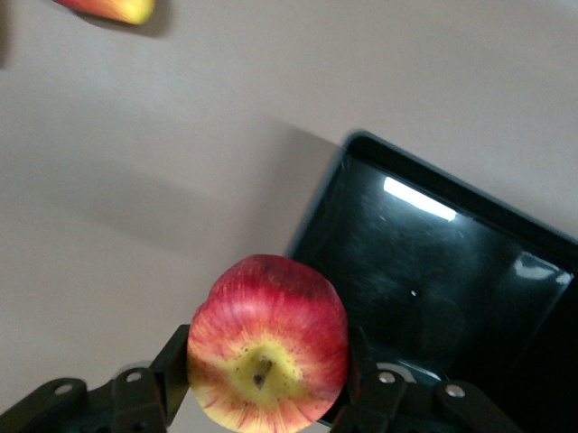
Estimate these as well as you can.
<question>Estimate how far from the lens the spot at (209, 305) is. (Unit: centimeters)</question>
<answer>13.6 cm</answer>
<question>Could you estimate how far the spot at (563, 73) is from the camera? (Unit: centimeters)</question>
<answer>35.0 cm</answer>
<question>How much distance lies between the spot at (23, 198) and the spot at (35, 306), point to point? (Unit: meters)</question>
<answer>0.125 m</answer>
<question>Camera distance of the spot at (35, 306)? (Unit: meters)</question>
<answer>0.401 m</answer>
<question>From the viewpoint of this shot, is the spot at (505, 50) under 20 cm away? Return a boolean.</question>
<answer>False</answer>
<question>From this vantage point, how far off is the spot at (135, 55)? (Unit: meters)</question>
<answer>0.351 m</answer>
